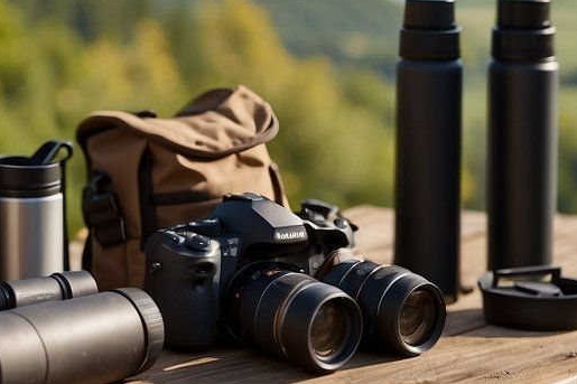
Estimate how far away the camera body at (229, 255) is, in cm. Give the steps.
Edges: (164, 323), (352, 227)
Actual size ≈ 30.2 cm
Size in the image = √((352 − 164)² + (323 − 227)²) = 211 px
Focal length ≈ 1390 px
Distance from the camera = focal length × actual size ÷ size in the image = 1390 × 30.2 ÷ 211 = 198.9 cm
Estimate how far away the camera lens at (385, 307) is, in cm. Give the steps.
Edges: (320, 277), (440, 336)
Actual size ≈ 19.1 cm
Size in the image = √((440 − 320)² + (336 − 277)²) = 134 px
Distance from the camera = focal length × actual size ÷ size in the image = 1390 × 19.1 ÷ 134 = 198.1 cm
